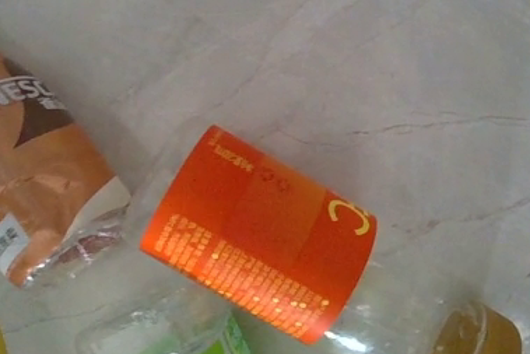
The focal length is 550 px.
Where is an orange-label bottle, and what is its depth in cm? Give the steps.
Location: (251, 228)
Opposite edges: (172, 184), (354, 287)
Apparent span = √((354 − 172)² + (287 − 184)²) = 209 px
True span ≈ 7.4 cm
Distance from the camera = focal length × true span ÷ apparent span = 550 × 7.4 ÷ 209 = 19.5 cm
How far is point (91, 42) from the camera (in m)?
0.268
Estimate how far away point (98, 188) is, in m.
0.215
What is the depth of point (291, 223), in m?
0.198
